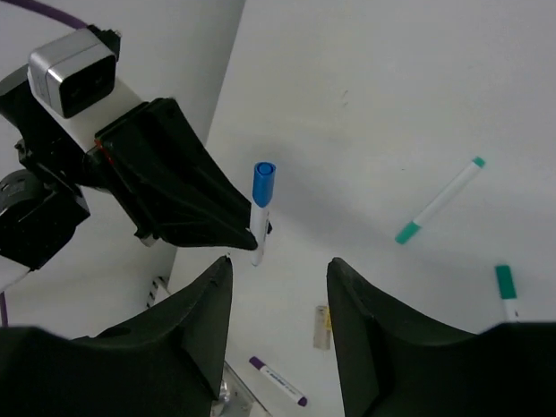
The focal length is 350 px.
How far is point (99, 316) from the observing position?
2.717 feet

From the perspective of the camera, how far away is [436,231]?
373 mm

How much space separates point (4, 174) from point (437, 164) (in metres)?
0.708

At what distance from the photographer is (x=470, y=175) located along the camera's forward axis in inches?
13.95

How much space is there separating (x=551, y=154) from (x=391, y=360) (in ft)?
1.115

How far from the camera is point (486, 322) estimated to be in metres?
0.326

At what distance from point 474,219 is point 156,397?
14.20 inches

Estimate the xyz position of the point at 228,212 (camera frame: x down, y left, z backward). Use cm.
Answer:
(0.3, 3.8, -27.1)

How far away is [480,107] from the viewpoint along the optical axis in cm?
35.8

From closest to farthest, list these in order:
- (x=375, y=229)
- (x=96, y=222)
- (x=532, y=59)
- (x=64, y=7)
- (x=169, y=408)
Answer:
(x=169, y=408) < (x=532, y=59) < (x=375, y=229) < (x=64, y=7) < (x=96, y=222)

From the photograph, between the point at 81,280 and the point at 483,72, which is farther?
the point at 81,280

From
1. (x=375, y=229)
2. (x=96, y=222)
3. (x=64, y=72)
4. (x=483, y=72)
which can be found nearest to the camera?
(x=64, y=72)

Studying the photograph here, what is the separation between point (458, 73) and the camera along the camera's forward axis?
37.9cm

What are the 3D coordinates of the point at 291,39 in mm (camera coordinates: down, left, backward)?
(-289, -23, -603)

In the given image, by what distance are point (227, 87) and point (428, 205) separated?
0.509 metres

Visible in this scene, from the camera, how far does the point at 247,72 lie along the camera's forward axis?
690 millimetres

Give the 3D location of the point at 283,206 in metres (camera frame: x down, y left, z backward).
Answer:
(-0.003, -0.009, -0.559)

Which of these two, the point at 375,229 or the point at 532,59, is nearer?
the point at 532,59

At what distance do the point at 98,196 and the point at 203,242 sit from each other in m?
0.564

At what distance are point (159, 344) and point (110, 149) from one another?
0.660ft

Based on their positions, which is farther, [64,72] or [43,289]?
[43,289]

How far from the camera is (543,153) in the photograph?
12.22 inches

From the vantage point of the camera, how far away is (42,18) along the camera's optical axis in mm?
601
